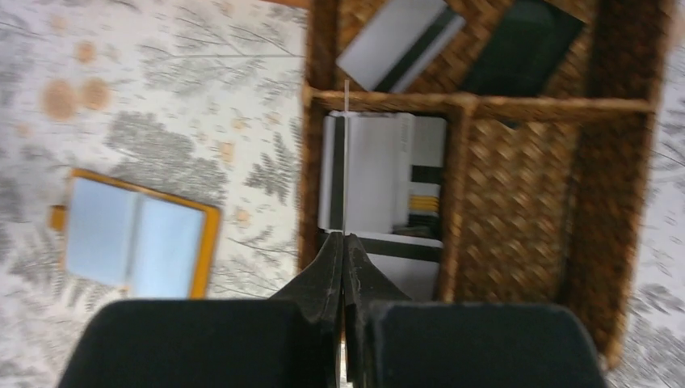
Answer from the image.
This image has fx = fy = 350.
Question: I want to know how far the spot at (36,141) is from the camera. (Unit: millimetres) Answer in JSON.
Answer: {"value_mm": 339}

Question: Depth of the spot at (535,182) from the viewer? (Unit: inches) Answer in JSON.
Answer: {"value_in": 10.2}

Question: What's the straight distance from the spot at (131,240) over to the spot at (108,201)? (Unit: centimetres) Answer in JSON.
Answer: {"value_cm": 4.1}

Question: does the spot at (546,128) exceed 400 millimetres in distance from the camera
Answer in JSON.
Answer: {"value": false}

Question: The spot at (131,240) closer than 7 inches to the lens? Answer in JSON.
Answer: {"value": false}

